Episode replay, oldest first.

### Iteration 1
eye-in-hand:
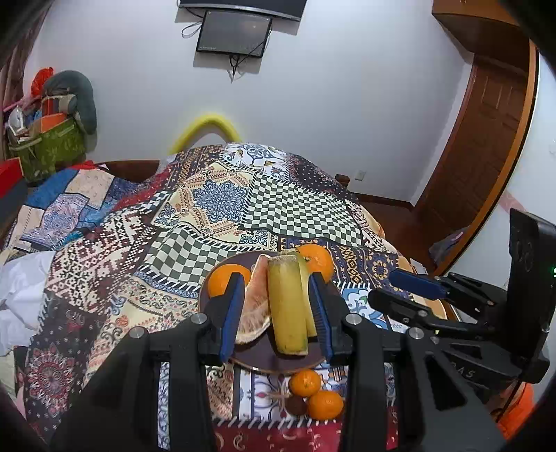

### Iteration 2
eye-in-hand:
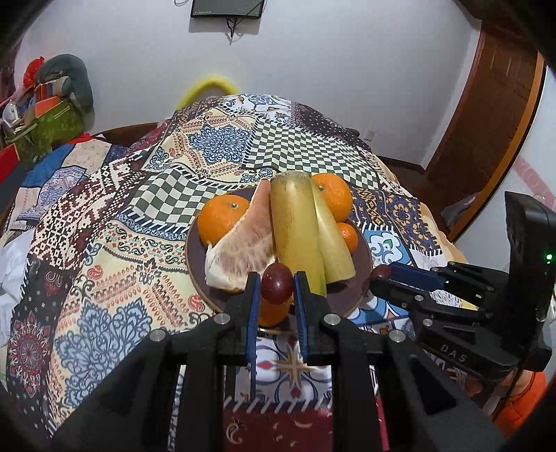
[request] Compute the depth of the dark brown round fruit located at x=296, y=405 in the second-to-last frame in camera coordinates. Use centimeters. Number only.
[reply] 16
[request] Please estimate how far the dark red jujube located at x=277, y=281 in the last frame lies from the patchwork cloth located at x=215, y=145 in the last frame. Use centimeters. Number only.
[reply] 33
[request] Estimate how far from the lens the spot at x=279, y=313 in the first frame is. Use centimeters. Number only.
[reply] 21
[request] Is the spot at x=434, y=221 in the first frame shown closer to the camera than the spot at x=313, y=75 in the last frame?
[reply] No.
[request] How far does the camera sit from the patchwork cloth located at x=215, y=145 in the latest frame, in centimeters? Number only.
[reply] 37
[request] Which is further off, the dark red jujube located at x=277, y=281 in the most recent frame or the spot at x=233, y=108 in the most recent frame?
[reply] spot at x=233, y=108 in the most recent frame
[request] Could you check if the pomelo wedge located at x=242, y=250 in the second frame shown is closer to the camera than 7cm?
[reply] No.
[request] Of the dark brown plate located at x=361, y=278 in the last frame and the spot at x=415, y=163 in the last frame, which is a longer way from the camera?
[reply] spot at x=415, y=163 in the last frame
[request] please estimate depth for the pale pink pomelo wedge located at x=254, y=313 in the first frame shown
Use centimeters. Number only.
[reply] 21
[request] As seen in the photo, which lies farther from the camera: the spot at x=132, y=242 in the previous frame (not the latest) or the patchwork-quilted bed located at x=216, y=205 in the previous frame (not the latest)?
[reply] patchwork-quilted bed located at x=216, y=205 in the previous frame (not the latest)
